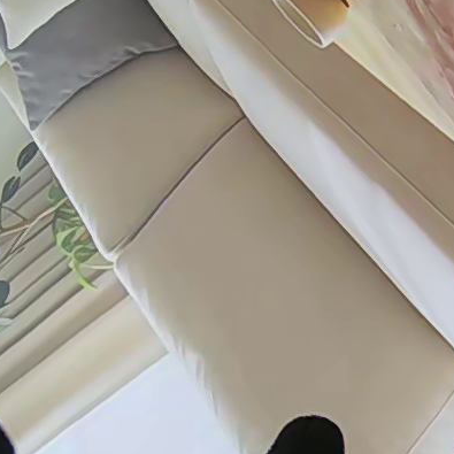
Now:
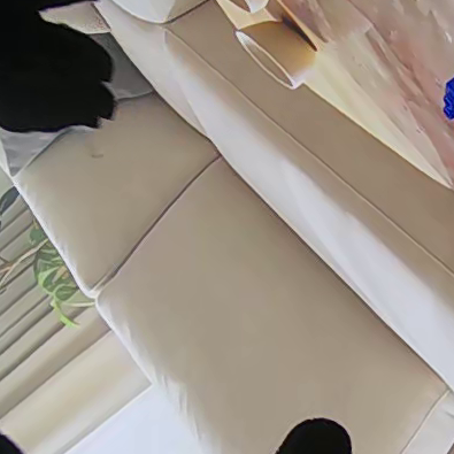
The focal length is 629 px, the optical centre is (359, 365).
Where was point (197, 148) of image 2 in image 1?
[220, 108]
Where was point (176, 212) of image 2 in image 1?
[198, 174]
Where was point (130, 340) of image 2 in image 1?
[148, 307]
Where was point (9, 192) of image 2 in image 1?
[29, 147]
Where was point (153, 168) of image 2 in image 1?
[175, 127]
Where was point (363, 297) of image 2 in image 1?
[388, 272]
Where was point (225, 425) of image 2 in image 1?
[242, 399]
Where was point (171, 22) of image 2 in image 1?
out of view
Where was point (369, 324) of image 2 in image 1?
[393, 302]
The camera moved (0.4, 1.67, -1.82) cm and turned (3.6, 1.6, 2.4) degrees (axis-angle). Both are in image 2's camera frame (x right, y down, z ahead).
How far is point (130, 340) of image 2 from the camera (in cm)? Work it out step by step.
Same point in image 1: (148, 307)
Lens distortion: small
With the camera's turn undone = (148, 307) rotated by (-3.6, -1.6, -2.4) degrees = (128, 356)
Parallax in y = 356 − 340 = 16 px
Pixels from centre = 356 − 365 = -9 px
Depth = (focal length × move down − pixels from centre × move ahead) ÷ parallax = (629 × 1.67 − (-9) × (-1.82)) ÷ 16 = (1050.43 − 16.38) ÷ 16 = 1034.05 ÷ 16 = 64.6 cm
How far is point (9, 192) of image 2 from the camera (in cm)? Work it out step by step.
Same point in image 1: (29, 147)
Lens distortion: small
With the camera's turn undone = (29, 147) rotated by (-3.6, -1.6, -2.4) degrees = (5, 202)
Parallax in y = 202 − 192 = 10 px
Pixels from centre = 202 − 365 = -163 px
Depth = (focal length × move down − pixels from centre × move ahead) ÷ parallax = (629 × 1.67 − (-163) × (-1.82)) ÷ 10 = (1050.43 − 296.66) ÷ 10 = 753.77 ÷ 10 = 75.4 cm
